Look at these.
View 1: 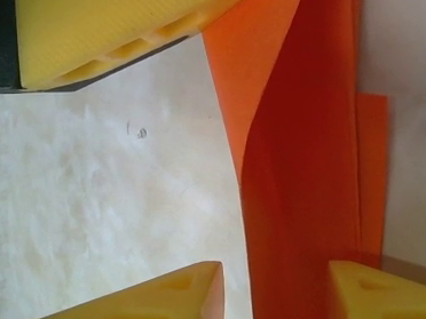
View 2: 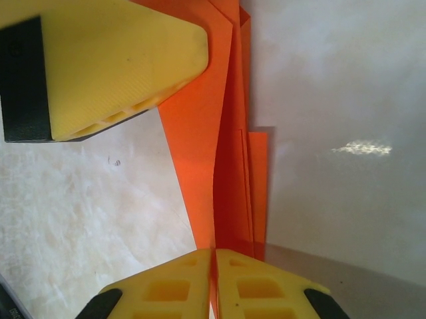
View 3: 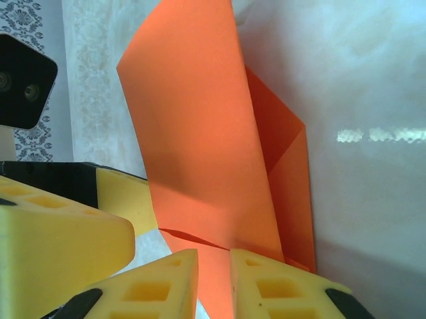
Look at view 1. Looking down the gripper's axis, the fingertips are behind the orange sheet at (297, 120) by 0.016 metres.
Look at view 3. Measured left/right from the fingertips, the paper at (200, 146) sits 0.006 metres left.
